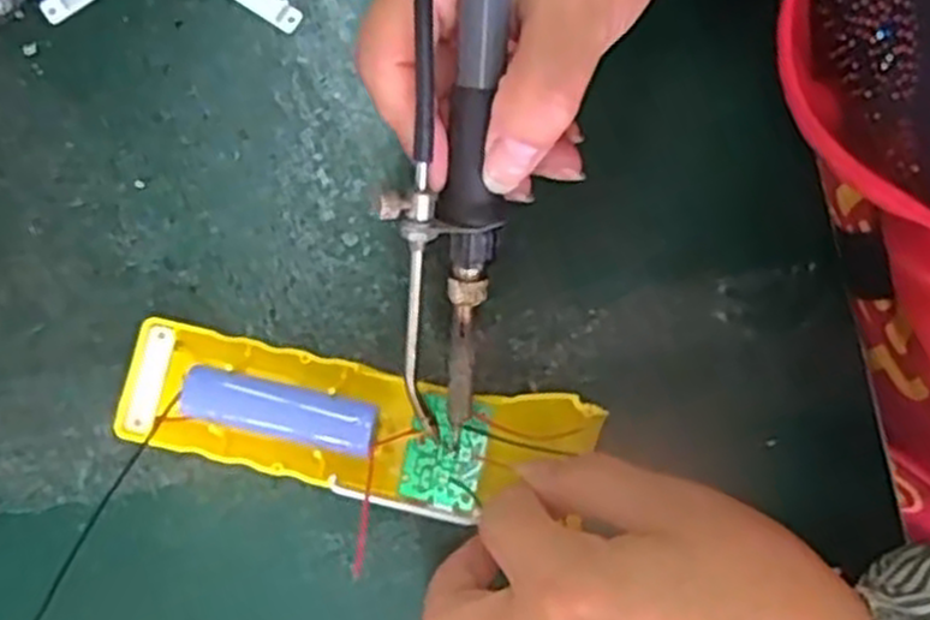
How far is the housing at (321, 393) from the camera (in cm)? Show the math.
Opposite edges: (129, 359), (596, 445)
True size: about 16.0 cm
Size in the image = sqrt((596 - 129)^2 + (445 - 359)^2) = 475 px
Focal length: about 920 px
Distance from the camera = focal length * true size / size in the image = 920 * 16.0 / 475 = 31.0 cm
